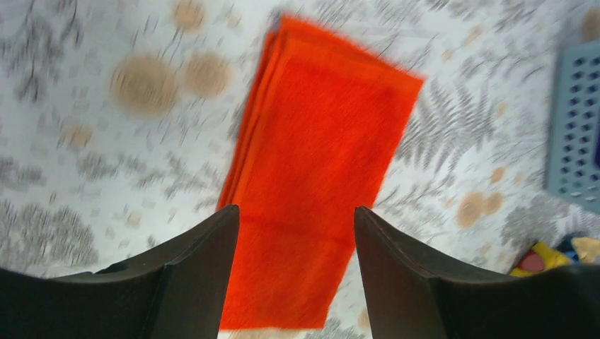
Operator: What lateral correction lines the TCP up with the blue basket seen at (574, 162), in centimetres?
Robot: Estimate: 34.2 cm to the right.
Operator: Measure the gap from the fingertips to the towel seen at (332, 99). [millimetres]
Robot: The towel seen at (332, 99) is 124 mm away.
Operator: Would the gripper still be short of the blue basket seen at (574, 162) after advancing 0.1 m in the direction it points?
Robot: Yes
